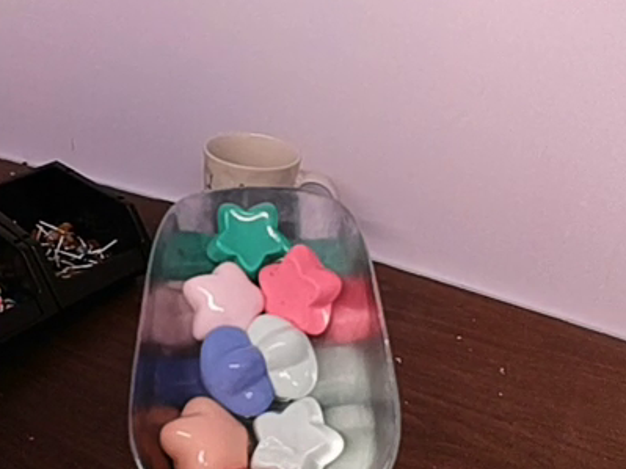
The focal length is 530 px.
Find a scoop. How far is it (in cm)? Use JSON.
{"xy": [313, 220], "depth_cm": 15.5}
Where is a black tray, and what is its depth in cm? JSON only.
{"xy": [52, 193], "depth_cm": 57.2}
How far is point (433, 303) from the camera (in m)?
0.576
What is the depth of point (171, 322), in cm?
13.2
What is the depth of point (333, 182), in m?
0.624
